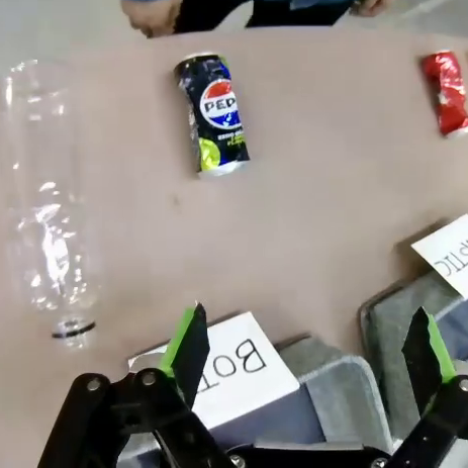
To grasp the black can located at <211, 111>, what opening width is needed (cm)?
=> 4.5
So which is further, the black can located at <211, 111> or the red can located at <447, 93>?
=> red can
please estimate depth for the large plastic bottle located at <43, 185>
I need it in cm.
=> 28.7
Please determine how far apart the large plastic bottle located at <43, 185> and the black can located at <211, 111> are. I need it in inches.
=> 6.7
